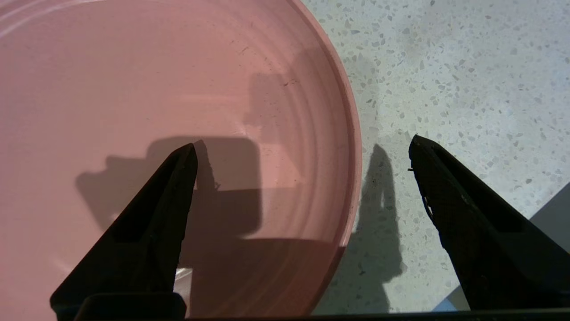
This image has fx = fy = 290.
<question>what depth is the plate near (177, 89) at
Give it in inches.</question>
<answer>5.3 in</answer>
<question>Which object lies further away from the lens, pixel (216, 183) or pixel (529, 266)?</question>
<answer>pixel (216, 183)</answer>
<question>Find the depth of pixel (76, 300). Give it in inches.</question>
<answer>2.4 in</answer>
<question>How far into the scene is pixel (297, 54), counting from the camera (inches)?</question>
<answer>5.4 in</answer>
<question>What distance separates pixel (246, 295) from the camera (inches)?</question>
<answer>5.0 in</answer>
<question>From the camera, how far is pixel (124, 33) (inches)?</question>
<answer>5.2 in</answer>
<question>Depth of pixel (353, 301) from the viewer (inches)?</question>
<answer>5.4 in</answer>
